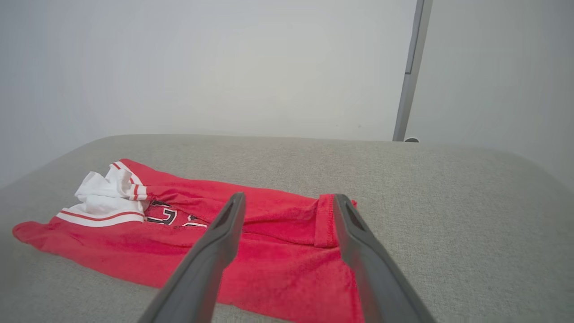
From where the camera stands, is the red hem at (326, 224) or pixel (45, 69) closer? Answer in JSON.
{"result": "red hem at (326, 224)"}

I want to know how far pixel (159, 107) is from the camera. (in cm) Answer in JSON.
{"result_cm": 78}

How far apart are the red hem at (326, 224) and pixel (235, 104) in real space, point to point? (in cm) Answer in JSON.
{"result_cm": 59}

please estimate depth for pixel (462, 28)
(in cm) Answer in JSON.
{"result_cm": 48}

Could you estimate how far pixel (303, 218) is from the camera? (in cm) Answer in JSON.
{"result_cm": 22}

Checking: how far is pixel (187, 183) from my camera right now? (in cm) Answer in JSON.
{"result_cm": 31}

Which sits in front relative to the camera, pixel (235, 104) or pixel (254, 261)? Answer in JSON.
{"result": "pixel (254, 261)"}

